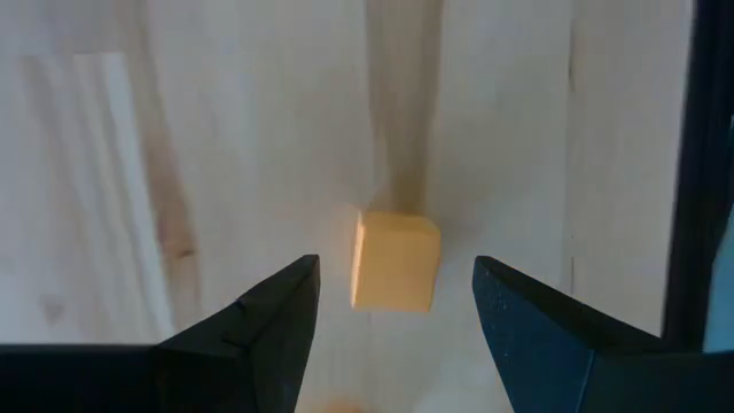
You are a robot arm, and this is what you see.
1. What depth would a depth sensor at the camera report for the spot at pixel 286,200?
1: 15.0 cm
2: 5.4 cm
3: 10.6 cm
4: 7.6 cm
1: 15.0 cm
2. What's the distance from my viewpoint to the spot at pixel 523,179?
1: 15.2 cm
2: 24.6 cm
1: 15.2 cm
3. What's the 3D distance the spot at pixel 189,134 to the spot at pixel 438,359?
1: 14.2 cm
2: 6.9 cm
1: 14.2 cm
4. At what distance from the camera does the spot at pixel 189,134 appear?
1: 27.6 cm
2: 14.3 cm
2: 14.3 cm
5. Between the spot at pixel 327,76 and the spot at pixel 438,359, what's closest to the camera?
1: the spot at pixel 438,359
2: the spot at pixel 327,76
2: the spot at pixel 327,76
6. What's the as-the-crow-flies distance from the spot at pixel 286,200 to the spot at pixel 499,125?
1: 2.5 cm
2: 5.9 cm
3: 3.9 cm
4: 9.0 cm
4: 9.0 cm
